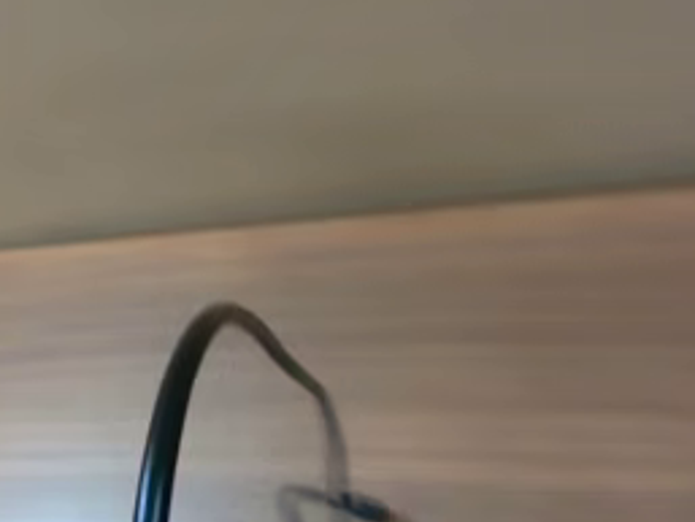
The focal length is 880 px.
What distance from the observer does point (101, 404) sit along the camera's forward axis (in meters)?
0.557

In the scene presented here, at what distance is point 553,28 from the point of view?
0.469m

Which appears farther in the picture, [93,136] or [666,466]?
[93,136]

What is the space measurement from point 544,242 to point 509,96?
0.090 m

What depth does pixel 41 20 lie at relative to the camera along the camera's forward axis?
18.71 inches

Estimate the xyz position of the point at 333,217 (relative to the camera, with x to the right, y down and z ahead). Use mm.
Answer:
(-12, -29, 596)

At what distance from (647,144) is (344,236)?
0.179m

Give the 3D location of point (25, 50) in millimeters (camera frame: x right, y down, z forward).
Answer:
(-190, -126, 494)

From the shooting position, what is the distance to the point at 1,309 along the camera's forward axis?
24.67 inches

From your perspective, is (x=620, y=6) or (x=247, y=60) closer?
(x=620, y=6)

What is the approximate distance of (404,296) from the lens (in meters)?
0.547

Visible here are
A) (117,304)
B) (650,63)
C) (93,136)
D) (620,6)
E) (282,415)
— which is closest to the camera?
(620,6)

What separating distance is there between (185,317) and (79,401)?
3.54 inches

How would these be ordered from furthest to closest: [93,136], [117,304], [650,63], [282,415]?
[117,304] → [93,136] → [282,415] → [650,63]

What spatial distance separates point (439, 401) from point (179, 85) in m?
0.234

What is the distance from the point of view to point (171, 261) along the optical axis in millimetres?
611

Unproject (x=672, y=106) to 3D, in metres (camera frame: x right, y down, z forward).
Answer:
(0.165, -0.081, 0.511)

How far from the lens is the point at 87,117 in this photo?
0.542 meters

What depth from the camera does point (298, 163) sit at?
1.870 ft

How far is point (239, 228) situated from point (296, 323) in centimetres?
9.3

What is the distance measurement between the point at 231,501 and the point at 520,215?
24.1 cm

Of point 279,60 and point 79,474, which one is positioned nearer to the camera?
point 279,60

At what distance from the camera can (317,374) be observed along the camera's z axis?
20.91 inches
